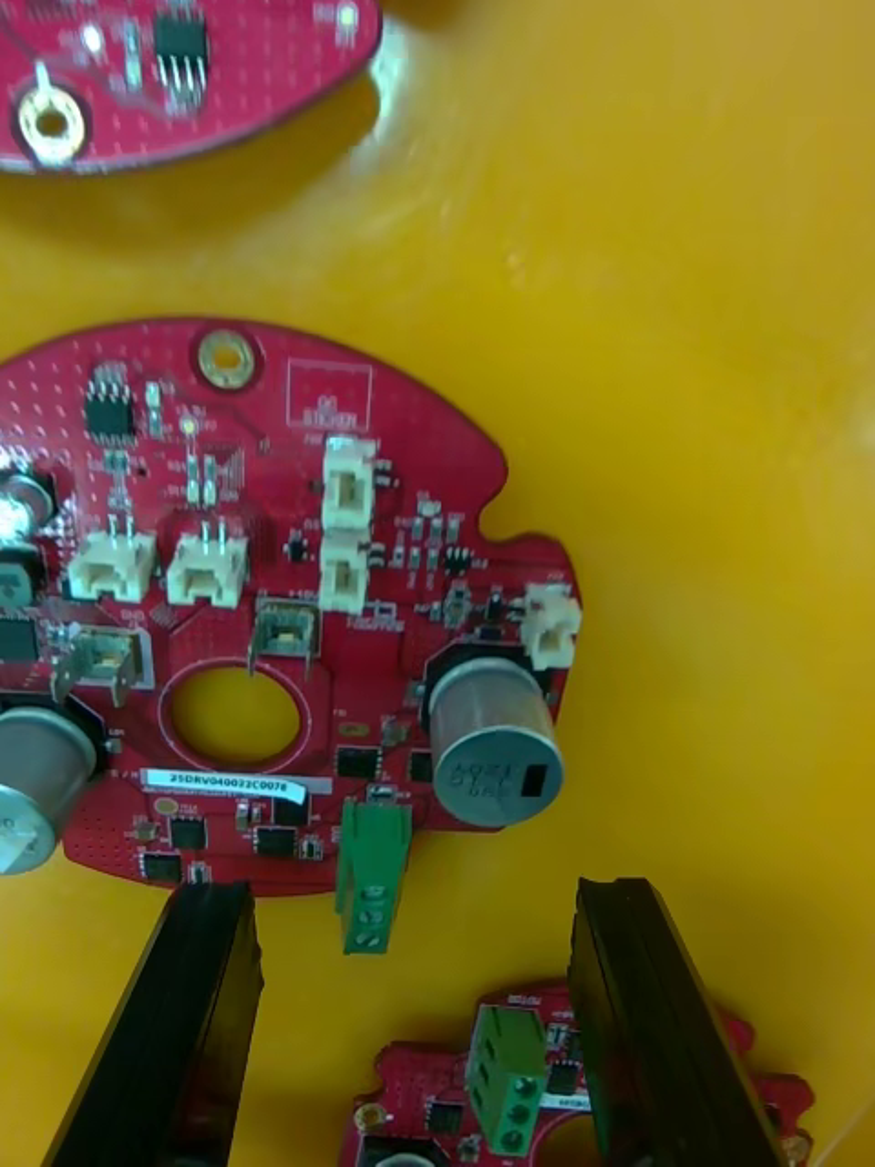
The green connector length? (Unit: centimetres)
2.4 cm.

